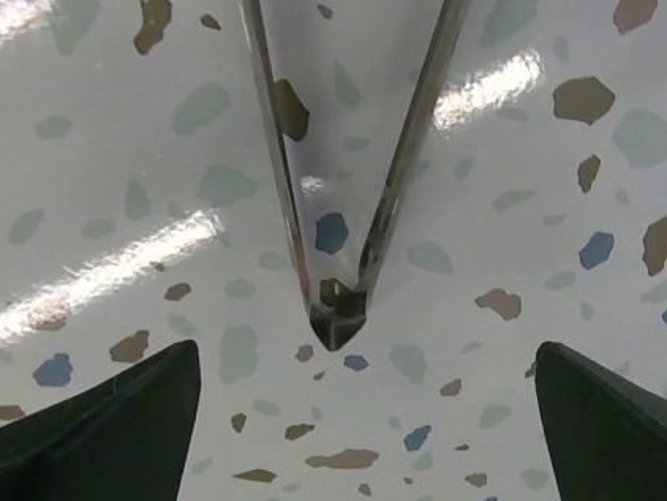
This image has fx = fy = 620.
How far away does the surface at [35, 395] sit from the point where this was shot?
Approx. 24.8 centimeters
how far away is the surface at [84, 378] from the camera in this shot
Approx. 24.6 centimeters
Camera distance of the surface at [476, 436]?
Approx. 26.6 centimeters
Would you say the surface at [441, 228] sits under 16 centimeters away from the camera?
No
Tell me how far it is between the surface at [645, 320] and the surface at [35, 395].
Approx. 24.6 centimeters
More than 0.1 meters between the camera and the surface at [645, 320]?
Yes
